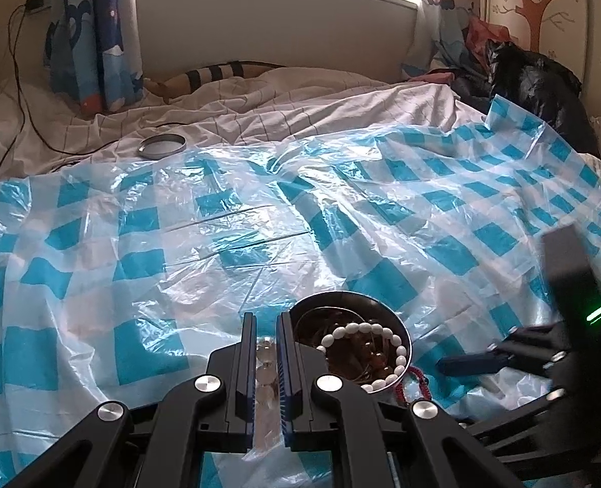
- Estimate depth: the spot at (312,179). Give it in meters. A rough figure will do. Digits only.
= 0.47
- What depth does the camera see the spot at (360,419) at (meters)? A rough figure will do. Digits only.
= 0.07
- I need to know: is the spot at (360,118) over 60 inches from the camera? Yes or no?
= no
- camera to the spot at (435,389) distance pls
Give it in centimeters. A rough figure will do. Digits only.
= 22
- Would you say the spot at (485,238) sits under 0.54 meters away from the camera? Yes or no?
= yes
